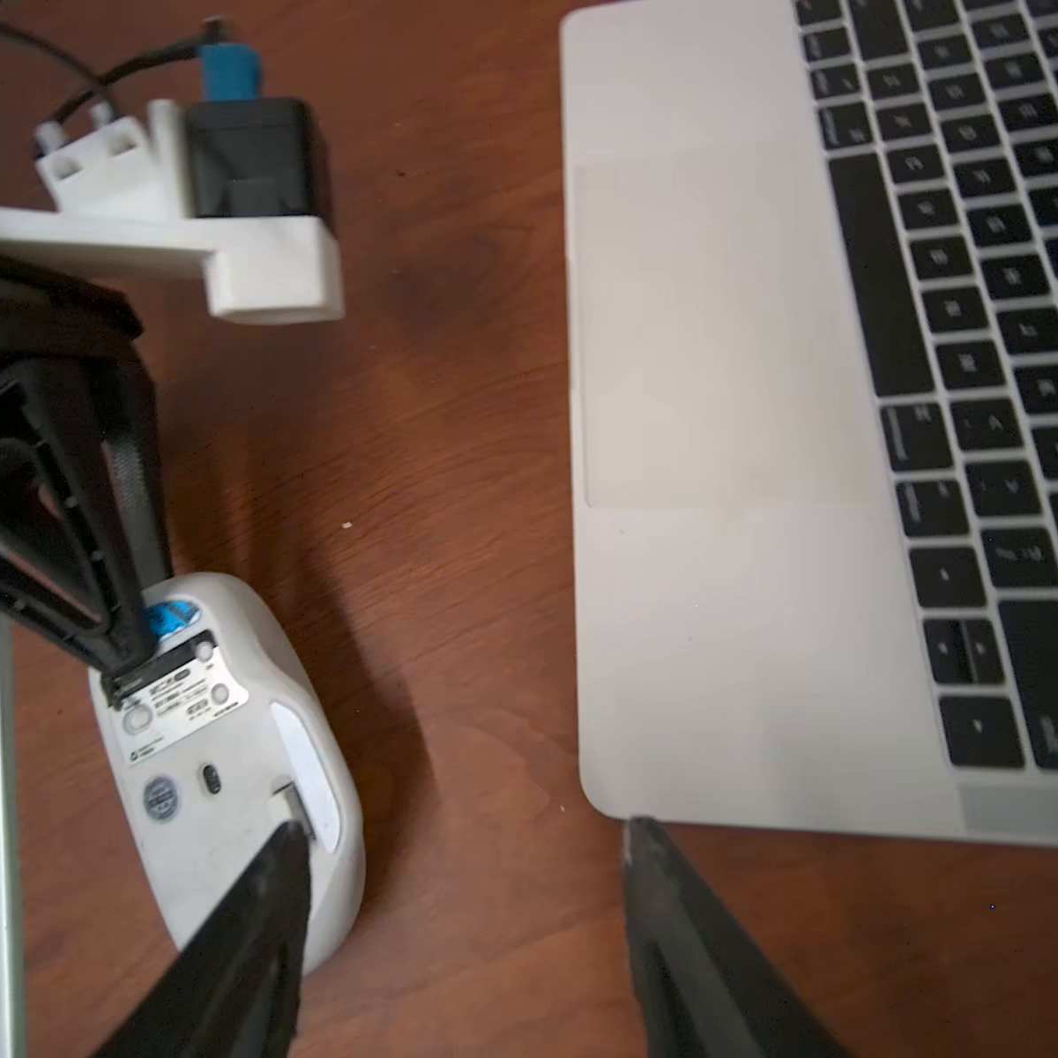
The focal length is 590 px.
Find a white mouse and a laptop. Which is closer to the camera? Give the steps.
White mouse: pixel (216, 733), depth ≈ 16.3 cm
Laptop: pixel (957, 299), depth ≈ 19.2 cm
Depths: 16.3 < 19.2
Closer to the camera: white mouse
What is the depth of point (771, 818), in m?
0.158
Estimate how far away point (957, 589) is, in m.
0.165
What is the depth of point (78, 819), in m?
0.206
